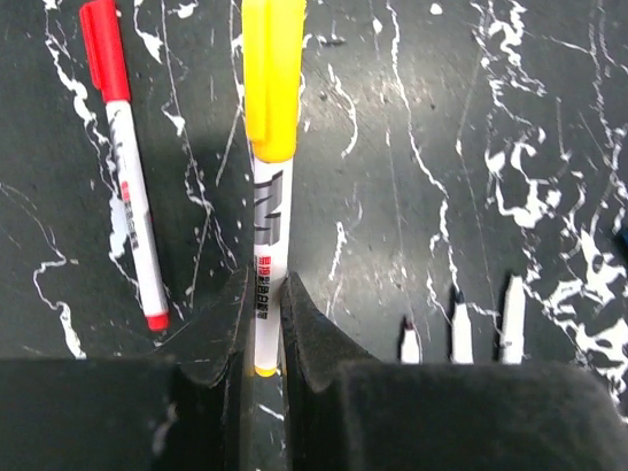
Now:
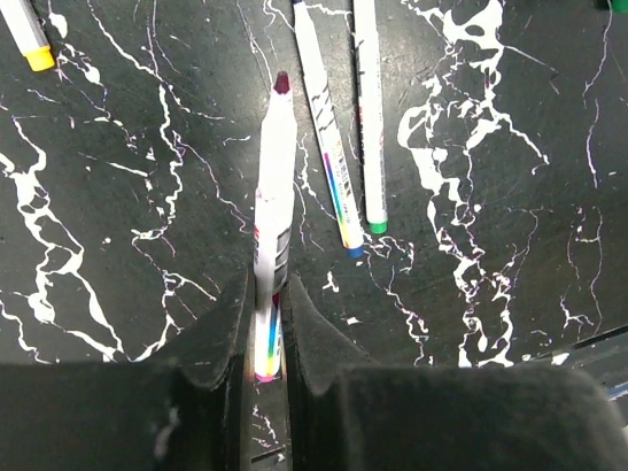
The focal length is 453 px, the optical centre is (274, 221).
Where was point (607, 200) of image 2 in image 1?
out of view
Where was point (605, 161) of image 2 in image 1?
out of view
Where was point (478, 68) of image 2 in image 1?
[604, 375]
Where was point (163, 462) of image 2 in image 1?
on the gripper
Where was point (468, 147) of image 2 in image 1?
hidden
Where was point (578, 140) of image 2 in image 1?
out of view
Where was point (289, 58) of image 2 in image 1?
[441, 342]
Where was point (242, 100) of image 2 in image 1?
hidden
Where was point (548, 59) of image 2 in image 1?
out of view
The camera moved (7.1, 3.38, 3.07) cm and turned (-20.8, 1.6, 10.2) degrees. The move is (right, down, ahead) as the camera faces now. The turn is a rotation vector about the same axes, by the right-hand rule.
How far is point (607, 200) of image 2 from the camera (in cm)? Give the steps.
In image 1: out of view, so can't triangulate
Depth ≈ 25.9 cm
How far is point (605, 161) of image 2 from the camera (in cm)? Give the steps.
In image 1: out of view, so can't triangulate
Depth ≈ 24.6 cm
